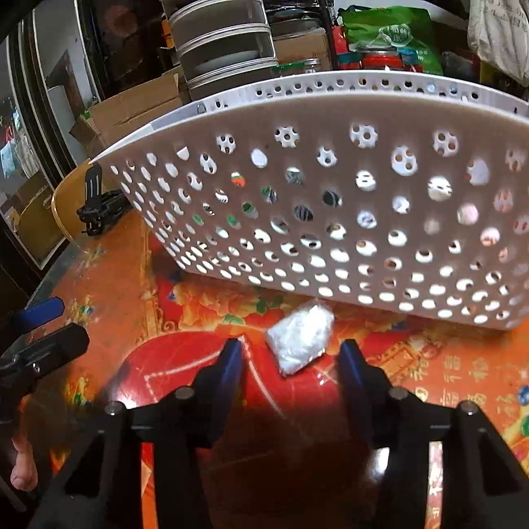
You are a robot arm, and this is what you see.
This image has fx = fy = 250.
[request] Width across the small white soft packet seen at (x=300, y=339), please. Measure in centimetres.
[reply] Something like 3.7cm.
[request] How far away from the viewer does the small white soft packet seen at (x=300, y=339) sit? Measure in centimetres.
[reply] About 12.1cm.
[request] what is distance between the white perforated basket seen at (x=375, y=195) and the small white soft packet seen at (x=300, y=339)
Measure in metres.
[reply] Estimated: 0.076m.
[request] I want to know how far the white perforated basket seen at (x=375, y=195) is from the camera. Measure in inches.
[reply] The depth is 2.9in.
